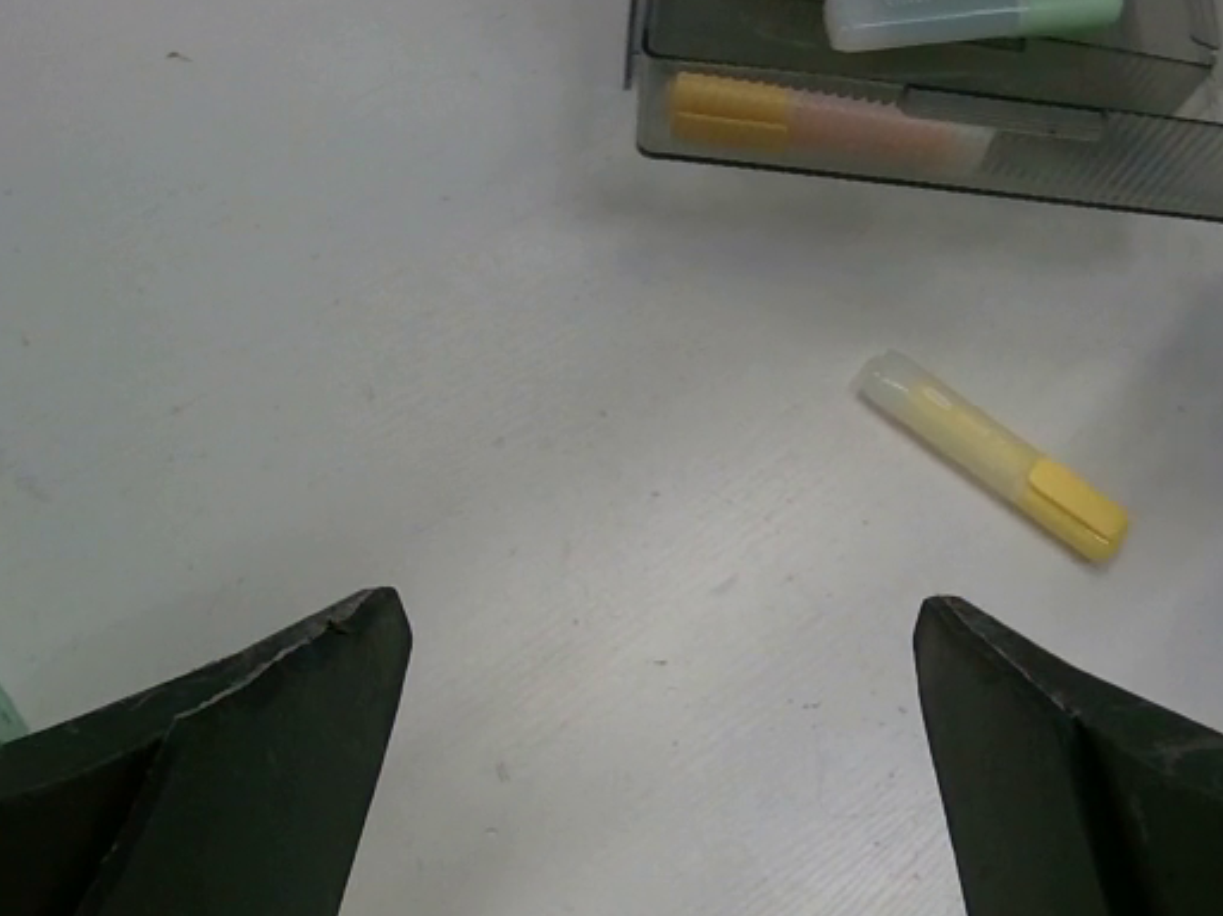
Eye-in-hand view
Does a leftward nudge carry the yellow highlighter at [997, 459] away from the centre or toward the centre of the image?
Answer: Toward the centre.
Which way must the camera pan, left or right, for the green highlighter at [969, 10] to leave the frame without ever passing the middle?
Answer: Left.
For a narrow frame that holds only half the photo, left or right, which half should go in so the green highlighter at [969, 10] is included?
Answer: Right.
